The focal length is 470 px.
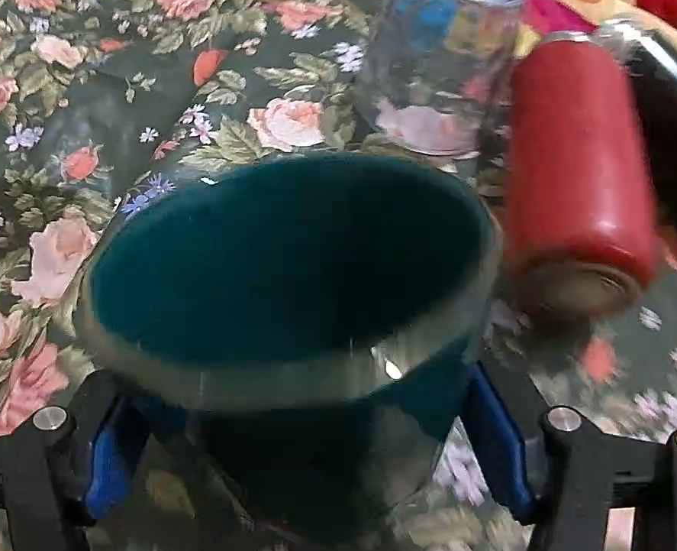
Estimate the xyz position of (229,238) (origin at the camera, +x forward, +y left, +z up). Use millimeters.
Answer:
(110, 26, 8)

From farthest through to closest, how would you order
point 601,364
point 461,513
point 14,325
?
point 14,325
point 601,364
point 461,513

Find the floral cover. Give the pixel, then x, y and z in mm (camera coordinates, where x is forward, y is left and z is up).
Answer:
[1, 108], at (215, 202, 93)

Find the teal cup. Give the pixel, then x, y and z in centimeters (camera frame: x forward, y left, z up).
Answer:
[288,278], at (12.0, 1.3, -0.1)

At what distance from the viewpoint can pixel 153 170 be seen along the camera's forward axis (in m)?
0.184

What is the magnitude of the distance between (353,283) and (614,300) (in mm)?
98

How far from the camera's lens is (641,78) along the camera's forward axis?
0.179 metres

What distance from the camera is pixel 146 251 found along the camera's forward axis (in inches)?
3.71

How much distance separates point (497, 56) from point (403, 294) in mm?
118

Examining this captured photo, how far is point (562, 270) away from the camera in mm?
140

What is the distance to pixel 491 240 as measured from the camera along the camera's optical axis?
0.254 ft

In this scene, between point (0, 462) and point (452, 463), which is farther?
point (452, 463)

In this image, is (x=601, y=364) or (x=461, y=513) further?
(x=601, y=364)

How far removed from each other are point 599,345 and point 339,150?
143 mm

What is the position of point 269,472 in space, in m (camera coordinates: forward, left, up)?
(0.074, 0.011, -0.033)

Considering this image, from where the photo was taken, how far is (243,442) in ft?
0.214

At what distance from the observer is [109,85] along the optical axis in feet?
0.729

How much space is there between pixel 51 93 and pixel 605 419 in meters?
0.327

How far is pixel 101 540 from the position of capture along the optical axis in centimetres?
12.8
